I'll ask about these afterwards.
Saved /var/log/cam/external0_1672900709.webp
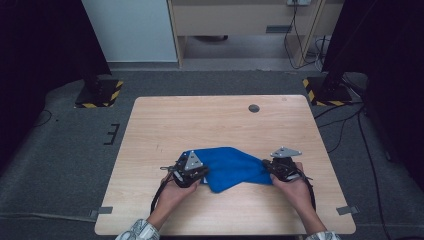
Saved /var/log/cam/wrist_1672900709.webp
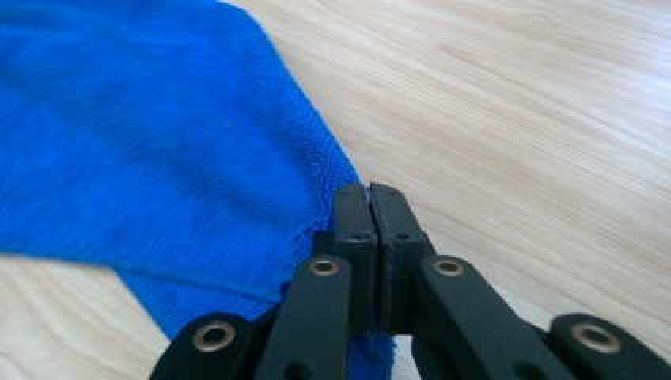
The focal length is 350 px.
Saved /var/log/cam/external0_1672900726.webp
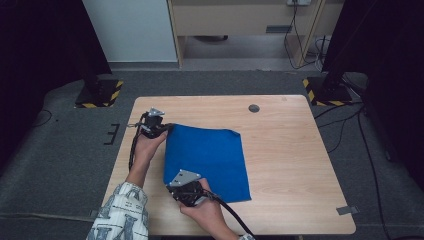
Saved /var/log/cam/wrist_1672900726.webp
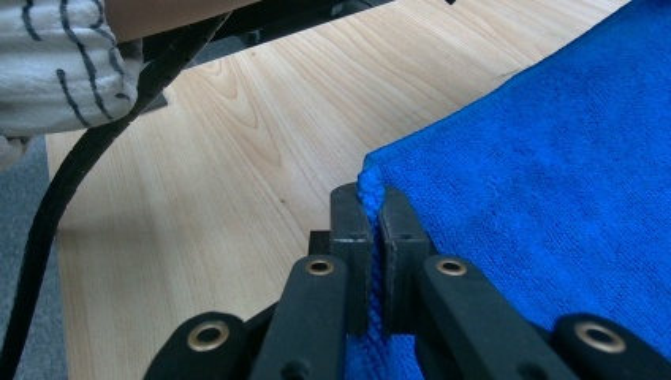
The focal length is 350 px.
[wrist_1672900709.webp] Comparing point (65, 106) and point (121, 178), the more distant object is point (65, 106).
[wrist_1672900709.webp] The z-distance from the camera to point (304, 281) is 2.6 inches.
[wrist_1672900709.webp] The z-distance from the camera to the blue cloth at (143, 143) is 5.9 inches.
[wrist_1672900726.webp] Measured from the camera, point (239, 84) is 10.6 inches away.
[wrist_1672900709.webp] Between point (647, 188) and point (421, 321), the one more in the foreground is point (421, 321).
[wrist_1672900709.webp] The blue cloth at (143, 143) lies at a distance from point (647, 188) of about 8.7 inches.
